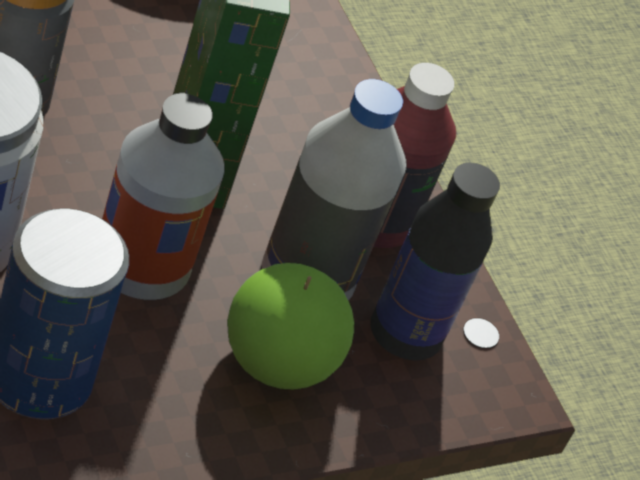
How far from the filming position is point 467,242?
3.928 feet

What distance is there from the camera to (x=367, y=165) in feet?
3.915

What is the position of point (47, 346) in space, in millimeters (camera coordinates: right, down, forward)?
(-155, 61, 1108)

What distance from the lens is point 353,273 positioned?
126.4 cm

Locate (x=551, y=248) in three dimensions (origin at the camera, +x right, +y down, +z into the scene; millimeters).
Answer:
(301, 11, 2523)

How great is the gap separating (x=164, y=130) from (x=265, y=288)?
0.376 feet

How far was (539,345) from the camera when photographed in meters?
2.400

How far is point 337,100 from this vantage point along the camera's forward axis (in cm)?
142.5

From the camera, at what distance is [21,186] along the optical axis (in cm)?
117.0

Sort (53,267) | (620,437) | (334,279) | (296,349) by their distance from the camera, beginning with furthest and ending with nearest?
(620,437) → (334,279) → (296,349) → (53,267)

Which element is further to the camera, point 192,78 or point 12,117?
point 192,78

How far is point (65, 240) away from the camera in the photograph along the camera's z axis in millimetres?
1098

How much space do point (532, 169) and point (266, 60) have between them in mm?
1432

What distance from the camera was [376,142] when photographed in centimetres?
119.0

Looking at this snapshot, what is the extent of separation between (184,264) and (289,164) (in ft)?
0.526

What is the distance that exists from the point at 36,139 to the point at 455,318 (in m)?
0.299

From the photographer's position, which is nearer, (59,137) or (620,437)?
(59,137)
